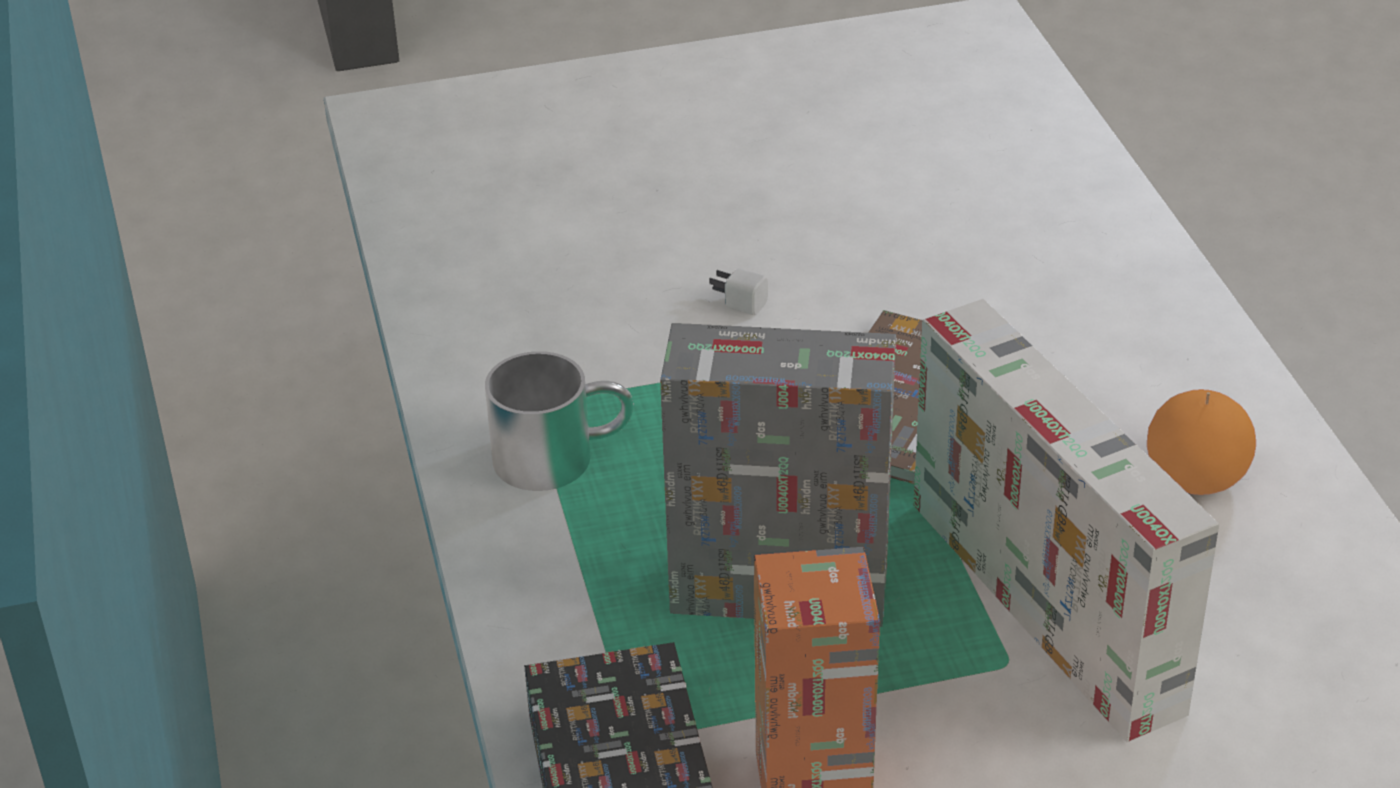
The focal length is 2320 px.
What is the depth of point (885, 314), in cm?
195.4
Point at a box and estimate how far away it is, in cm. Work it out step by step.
Pixel: (815, 669)
Endpoints: (755, 667), (877, 667)
Size in the image = 877 - 755 = 122 px
Physical size: about 7.6 cm
Distance from the camera = focal length * physical size / size in the image = 2320 * 7.6 / 122 = 144.5 cm
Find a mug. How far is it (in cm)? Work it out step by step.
Pixel: (550, 434)
Endpoints: (554, 353), (567, 483)
Size in the image = sqrt((567 - 554)^2 + (483 - 353)^2) = 131 px
Physical size: about 10.3 cm
Distance from the camera = focal length * physical size / size in the image = 2320 * 10.3 / 131 = 182.4 cm
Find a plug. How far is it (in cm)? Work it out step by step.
Pixel: (742, 290)
Endpoints: (709, 280), (767, 298)
Size in the image = sqrt((767 - 709)^2 + (298 - 280)^2) = 61 px
Physical size: about 5.2 cm
Distance from the camera = focal length * physical size / size in the image = 2320 * 5.2 / 61 = 197.8 cm
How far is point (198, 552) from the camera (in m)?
2.67
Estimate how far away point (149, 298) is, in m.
3.05
